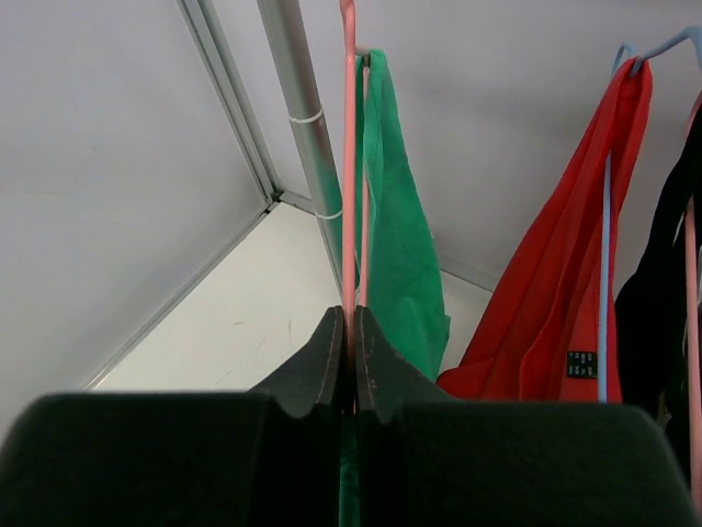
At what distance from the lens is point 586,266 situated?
0.901 ft

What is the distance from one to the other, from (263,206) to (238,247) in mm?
116

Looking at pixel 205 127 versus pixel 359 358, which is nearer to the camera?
pixel 359 358

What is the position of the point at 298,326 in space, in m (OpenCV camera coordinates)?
(-0.071, 0.077, 0.573)

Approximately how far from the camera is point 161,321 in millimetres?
619

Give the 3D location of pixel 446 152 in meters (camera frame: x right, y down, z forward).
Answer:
(0.105, -0.130, 0.476)

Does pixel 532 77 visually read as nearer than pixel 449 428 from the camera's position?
No

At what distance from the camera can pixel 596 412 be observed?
33 mm

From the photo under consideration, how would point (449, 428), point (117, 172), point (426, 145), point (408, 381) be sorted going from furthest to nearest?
point (117, 172) → point (426, 145) → point (408, 381) → point (449, 428)

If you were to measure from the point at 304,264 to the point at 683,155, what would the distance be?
476mm

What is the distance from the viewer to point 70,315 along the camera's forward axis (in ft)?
1.852

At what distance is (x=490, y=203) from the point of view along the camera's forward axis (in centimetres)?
49.1

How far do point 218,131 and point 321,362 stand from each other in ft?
2.046

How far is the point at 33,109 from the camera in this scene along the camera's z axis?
1.455 ft

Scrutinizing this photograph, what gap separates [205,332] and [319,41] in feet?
1.303

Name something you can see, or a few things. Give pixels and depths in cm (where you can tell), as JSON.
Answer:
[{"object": "green fabric", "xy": [400, 242]}, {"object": "rack pole", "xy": [302, 121], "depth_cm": 25.6}, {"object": "red garment", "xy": [570, 275], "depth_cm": 29.1}]

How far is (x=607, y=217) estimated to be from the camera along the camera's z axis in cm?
24.8

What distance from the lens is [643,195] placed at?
0.376 meters
